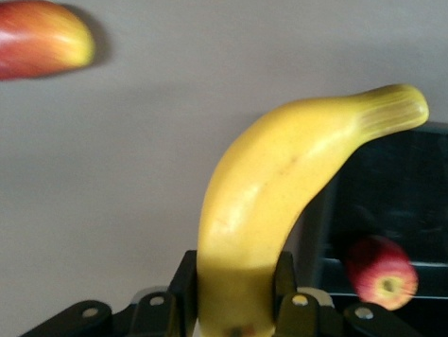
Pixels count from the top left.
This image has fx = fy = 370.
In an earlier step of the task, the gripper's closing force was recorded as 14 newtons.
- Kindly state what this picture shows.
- The picture shows a yellow banana between the black jaws of a gripper, with a red apple and another red and yellow fruit nearby.
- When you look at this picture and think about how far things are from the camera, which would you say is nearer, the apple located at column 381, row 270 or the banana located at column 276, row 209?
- the banana
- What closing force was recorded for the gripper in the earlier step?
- The recorded closing force was 14 newtons.
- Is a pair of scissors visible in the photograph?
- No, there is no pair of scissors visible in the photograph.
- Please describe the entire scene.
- A yellow banana stands upright between the black jaws of a gripper above a plain grey surface. A red and yellow fruit is partly visible at the upper left. At the right, a red apple appears with a dark, rectangular object that resembles a tray.
